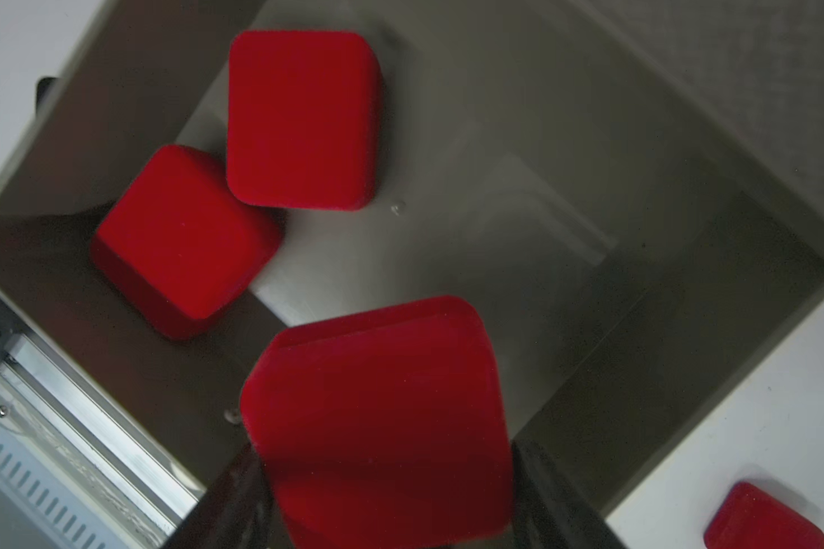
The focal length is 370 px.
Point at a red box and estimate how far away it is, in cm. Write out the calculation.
Location: (302, 144)
Opposite edges: (229, 118), (378, 121)
Apparent size = √((378 - 229)² + (121 - 118)²) = 149 px
Physical size ≈ 5.5 cm
Depth = focal length · physical size / apparent size = 370 · 5.5 / 149 = 13.7 cm
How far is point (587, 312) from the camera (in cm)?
14.9
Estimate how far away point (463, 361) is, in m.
0.08
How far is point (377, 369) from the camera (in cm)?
8.2
